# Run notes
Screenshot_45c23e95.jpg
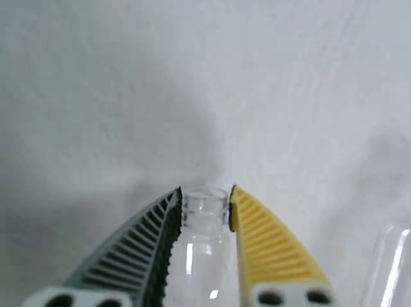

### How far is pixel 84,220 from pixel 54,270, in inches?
1.3

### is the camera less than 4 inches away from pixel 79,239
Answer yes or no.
no

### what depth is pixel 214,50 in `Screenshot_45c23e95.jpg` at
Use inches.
5.4

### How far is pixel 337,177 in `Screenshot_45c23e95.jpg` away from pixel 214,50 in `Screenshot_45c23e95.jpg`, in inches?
3.5

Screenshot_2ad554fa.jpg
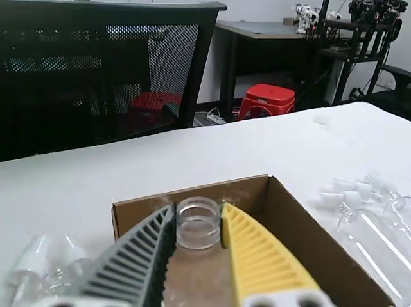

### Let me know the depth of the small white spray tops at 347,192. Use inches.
14.8

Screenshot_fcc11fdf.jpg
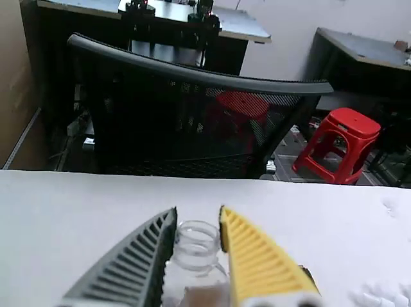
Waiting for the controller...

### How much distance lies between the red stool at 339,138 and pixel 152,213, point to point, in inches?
69.5

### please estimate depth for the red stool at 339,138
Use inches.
76.1

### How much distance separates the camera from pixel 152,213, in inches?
18.8

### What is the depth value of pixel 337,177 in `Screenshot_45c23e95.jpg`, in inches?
5.9

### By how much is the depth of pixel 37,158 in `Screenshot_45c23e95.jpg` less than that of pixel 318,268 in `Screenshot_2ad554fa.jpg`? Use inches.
3.7

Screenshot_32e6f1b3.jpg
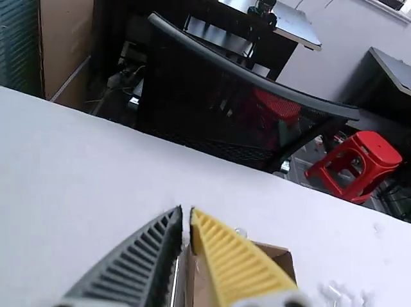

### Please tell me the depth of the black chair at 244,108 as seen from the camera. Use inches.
27.5

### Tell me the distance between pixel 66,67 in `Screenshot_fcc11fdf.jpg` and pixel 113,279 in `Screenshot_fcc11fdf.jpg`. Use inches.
81.1

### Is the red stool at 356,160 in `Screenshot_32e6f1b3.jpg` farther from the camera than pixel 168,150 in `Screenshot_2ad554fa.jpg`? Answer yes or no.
yes

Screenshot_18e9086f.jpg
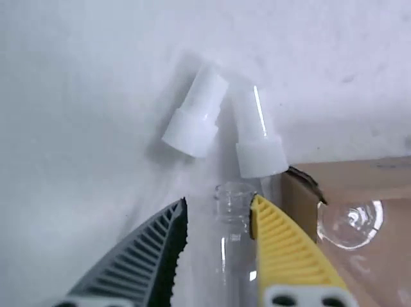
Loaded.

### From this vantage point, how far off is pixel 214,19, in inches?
6.0

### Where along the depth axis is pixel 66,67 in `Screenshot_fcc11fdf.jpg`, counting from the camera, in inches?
73.1

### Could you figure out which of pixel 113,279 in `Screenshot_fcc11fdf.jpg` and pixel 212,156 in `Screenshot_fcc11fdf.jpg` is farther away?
pixel 212,156 in `Screenshot_fcc11fdf.jpg`

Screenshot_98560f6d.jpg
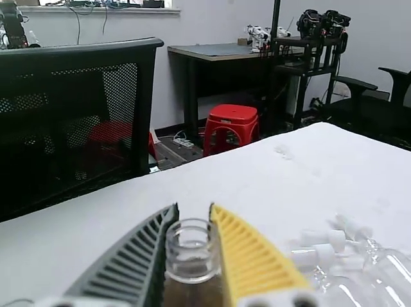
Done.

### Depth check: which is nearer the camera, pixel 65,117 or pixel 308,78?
pixel 65,117

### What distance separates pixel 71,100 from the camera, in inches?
17.7

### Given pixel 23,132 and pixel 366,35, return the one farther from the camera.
pixel 366,35

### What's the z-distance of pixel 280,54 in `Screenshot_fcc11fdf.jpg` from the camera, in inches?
97.1

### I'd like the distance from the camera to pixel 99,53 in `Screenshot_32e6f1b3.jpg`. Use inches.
75.3

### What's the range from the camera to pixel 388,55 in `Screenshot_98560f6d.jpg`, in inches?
84.7

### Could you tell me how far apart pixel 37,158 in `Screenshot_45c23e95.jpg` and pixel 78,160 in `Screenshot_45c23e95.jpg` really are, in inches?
0.8

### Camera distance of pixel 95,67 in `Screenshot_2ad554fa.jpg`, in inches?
19.7

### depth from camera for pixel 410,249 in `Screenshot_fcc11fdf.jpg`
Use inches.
20.9

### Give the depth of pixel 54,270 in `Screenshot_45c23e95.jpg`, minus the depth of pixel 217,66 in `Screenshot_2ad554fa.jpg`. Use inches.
-98.6

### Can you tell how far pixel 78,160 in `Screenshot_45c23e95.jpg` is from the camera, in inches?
5.7

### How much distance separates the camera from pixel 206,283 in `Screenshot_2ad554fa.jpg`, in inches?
10.0

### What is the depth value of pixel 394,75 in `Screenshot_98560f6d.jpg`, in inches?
68.5

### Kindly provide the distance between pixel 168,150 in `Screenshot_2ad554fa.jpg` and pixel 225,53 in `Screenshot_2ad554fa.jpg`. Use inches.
92.3

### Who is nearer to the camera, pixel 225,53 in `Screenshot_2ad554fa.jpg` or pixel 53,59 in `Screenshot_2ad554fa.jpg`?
pixel 53,59 in `Screenshot_2ad554fa.jpg`

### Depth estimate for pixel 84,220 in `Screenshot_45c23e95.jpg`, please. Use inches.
5.9

